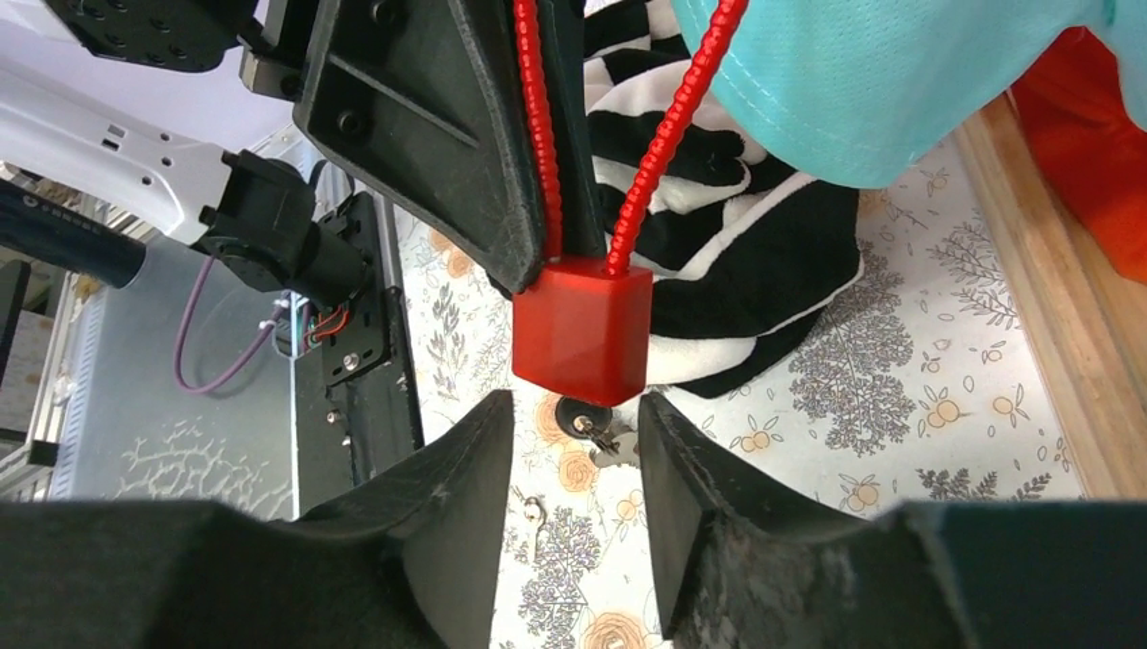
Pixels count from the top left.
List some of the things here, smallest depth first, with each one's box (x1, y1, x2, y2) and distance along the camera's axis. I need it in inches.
1. wooden tray: [954, 96, 1147, 499], 9.6 in
2. black and white striped cloth: [584, 0, 863, 398], 11.4 in
3. red cloth: [1012, 28, 1147, 283], 11.9 in

